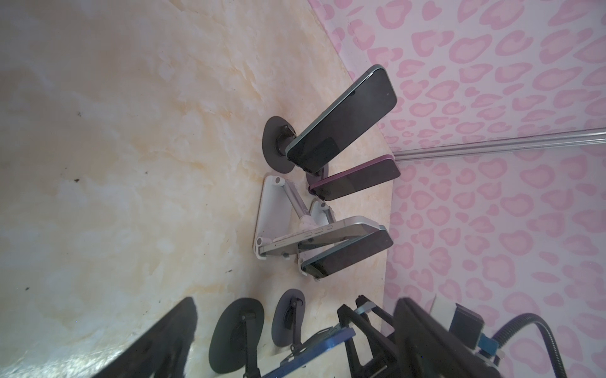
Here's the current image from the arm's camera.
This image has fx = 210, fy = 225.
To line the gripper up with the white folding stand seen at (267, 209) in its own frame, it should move 4cm left and 8cm down.
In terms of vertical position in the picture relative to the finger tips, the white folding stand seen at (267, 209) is further up.
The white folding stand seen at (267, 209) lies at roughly 31cm from the camera.
